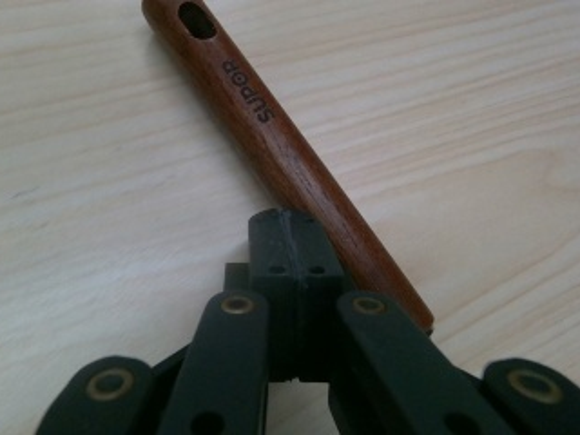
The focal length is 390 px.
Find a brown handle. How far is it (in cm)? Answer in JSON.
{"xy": [292, 171], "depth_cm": 9.2}
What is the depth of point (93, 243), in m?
0.111
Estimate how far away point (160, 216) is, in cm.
11.6
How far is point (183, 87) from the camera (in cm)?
12.9
